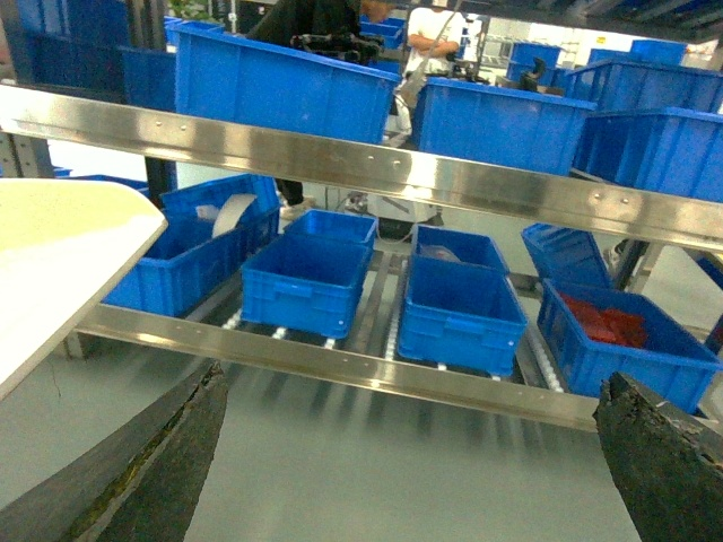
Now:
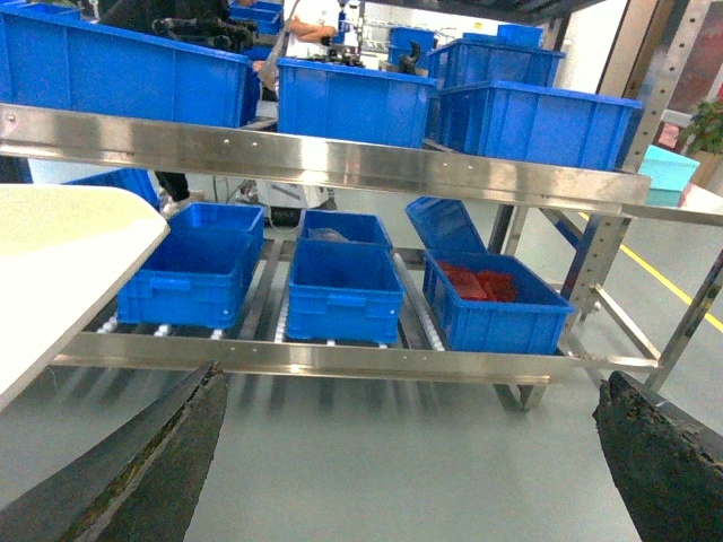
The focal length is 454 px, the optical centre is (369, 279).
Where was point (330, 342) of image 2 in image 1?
[441, 366]
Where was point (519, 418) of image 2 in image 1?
hidden
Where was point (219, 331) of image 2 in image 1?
[332, 340]
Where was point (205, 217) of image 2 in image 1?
[319, 224]
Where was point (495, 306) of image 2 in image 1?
[627, 351]
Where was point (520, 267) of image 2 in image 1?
[653, 309]
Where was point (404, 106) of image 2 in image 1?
[556, 131]
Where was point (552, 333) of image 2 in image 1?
[694, 391]
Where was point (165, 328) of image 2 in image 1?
[282, 331]
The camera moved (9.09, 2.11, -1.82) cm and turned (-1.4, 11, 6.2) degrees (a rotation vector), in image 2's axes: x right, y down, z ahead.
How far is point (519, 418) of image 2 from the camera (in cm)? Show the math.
In image 1: hidden, so can't triangulate
Estimated depth ≈ 155.6 cm
